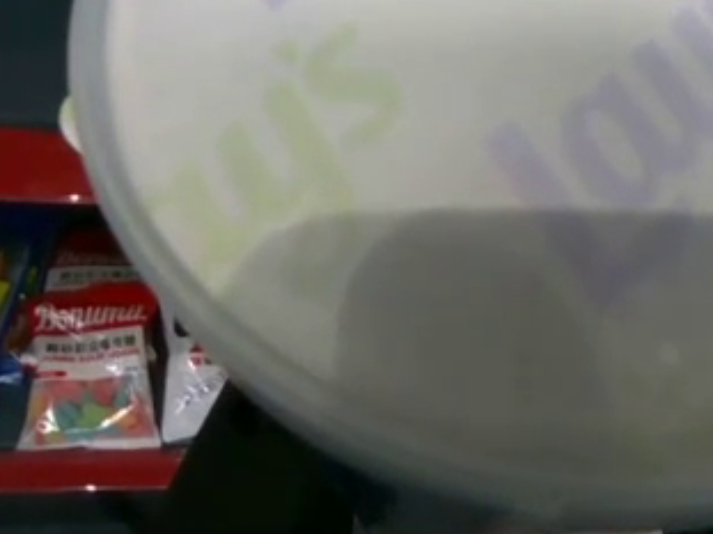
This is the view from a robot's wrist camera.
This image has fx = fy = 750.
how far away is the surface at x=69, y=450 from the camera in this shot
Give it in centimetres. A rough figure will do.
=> 76 cm
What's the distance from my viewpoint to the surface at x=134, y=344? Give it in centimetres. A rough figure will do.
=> 79 cm
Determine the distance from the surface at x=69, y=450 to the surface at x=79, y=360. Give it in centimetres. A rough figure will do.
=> 9 cm
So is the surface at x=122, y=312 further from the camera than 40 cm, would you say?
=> yes
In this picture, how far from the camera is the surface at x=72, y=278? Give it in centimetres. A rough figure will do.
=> 85 cm
